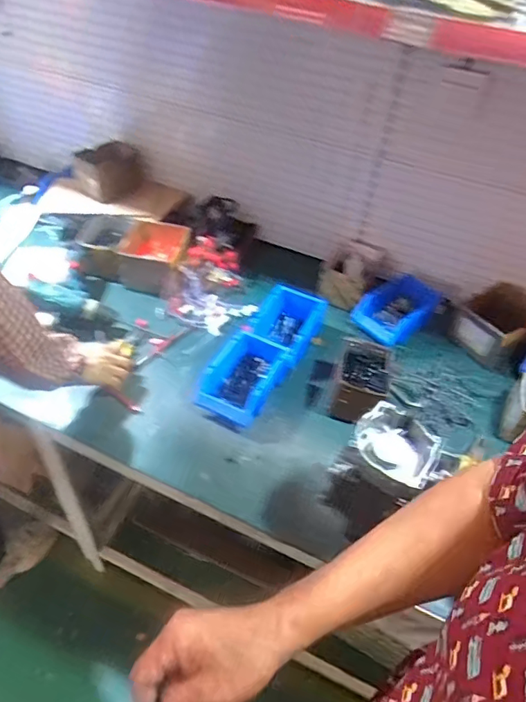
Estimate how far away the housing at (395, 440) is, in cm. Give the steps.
Edge pixels: (357, 420), (433, 468)
Physical size ≈ 12.8 cm
Apparent size = √((433 - 357)² + (468 - 420)²) = 90 px
Focal length ≈ 500 px
Distance = focal length · physical size / apparent size = 500 · 12.8 / 90 = 71.1 cm
